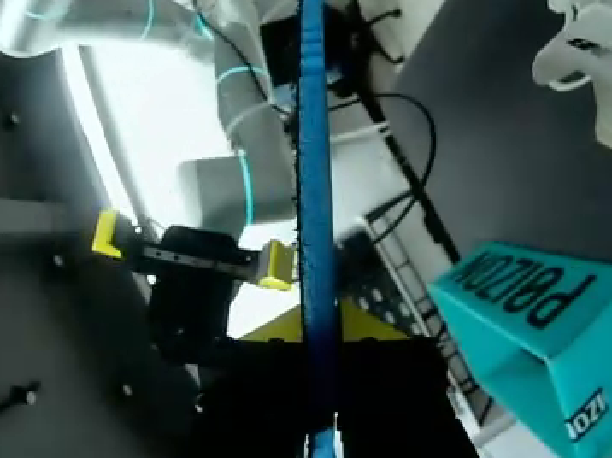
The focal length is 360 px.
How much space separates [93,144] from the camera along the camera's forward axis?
2766 mm

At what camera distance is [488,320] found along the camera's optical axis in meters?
0.435

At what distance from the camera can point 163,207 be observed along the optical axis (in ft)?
10.655

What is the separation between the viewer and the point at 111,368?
2812 millimetres

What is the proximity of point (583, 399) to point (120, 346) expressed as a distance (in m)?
3.463

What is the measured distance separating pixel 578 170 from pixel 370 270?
2.524m

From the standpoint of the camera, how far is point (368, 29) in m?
2.256

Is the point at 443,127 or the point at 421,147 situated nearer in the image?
the point at 443,127

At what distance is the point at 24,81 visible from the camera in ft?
8.842

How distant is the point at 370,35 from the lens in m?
2.305

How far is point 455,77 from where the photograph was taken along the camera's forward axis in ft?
1.542

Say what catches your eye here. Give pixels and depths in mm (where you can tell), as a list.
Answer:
- teal shoebox (556, 330): 320 mm
- insole (315, 193)

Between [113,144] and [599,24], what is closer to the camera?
[599,24]

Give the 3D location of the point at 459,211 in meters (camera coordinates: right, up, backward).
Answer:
(0.337, 0.032, -0.748)

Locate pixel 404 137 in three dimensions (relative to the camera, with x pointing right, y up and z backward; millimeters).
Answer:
(239, 219, -834)

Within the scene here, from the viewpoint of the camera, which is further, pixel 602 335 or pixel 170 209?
pixel 170 209

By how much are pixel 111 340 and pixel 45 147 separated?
1928mm

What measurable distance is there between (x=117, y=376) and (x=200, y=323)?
10.819 ft
